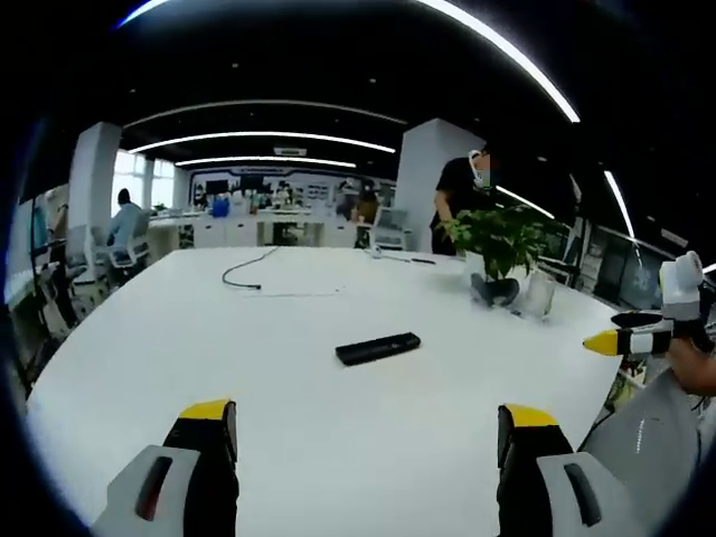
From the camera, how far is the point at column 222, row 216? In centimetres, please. The camera is 270.3cm from the point at column 222, row 216.
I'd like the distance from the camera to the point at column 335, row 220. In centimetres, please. 278.7cm or so.
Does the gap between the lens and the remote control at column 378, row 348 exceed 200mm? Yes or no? Yes
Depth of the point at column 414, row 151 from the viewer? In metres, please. 3.243m, roughly.
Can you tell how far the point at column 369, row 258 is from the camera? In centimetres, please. Roughly 102.7cm from the viewpoint.
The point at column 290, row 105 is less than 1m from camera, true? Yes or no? No
